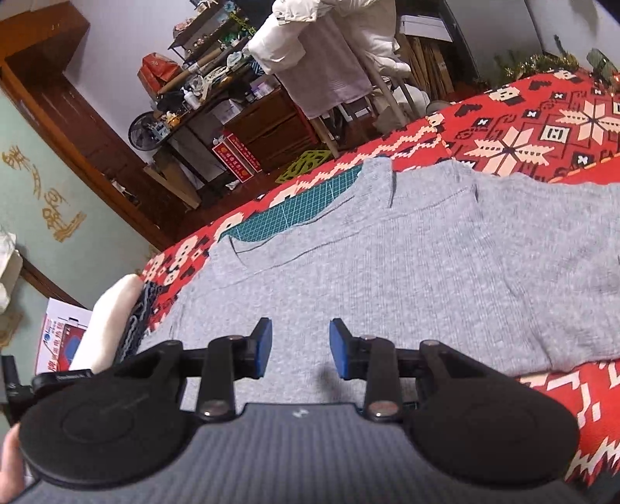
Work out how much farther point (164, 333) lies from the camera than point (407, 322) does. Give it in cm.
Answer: 20.3 centimetres
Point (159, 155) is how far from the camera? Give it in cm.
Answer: 244.5 centimetres
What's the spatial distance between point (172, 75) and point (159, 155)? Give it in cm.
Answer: 92.9 centimetres
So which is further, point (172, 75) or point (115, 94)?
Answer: point (115, 94)
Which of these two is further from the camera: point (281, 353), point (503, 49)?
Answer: point (503, 49)
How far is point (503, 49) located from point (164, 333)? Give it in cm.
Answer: 186.0 centimetres
